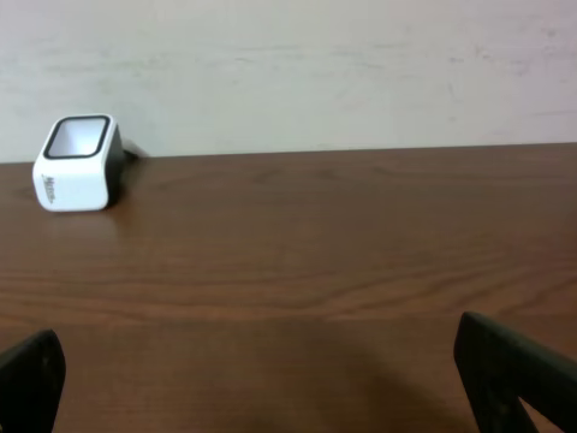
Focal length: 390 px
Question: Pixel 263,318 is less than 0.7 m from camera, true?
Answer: yes

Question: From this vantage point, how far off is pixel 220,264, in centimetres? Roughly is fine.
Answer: 38 cm

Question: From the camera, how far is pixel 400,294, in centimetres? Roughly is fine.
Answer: 35 cm

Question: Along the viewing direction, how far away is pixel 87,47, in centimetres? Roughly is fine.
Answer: 51 cm

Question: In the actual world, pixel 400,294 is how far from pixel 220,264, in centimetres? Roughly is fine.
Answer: 17 cm

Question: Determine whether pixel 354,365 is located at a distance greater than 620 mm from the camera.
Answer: no

